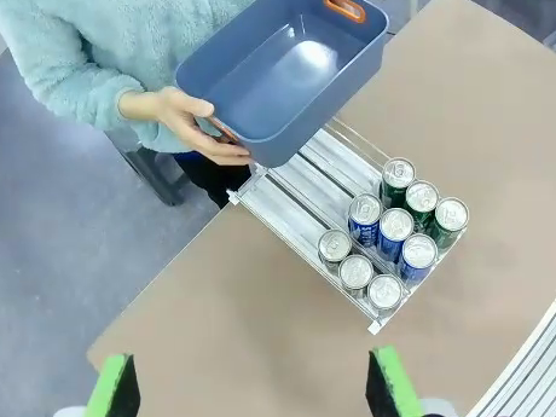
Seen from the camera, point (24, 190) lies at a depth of 2.069 metres.
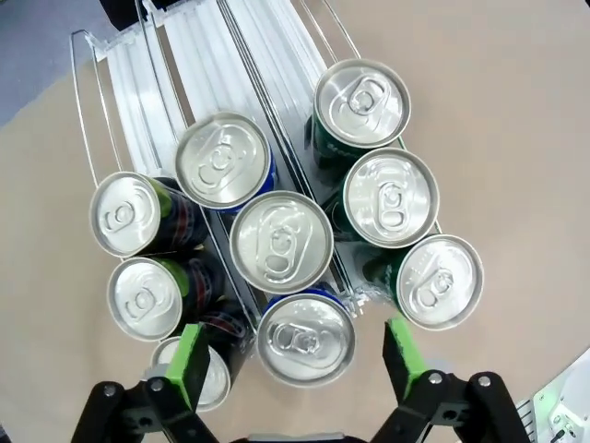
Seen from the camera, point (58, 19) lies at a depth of 1.207 metres.
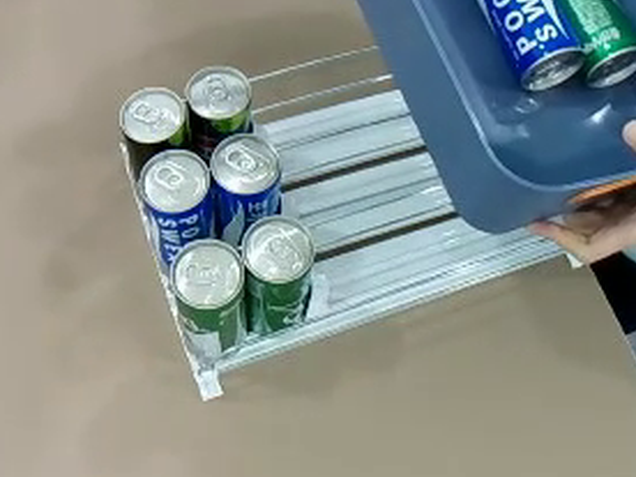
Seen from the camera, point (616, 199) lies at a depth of 0.569 metres.
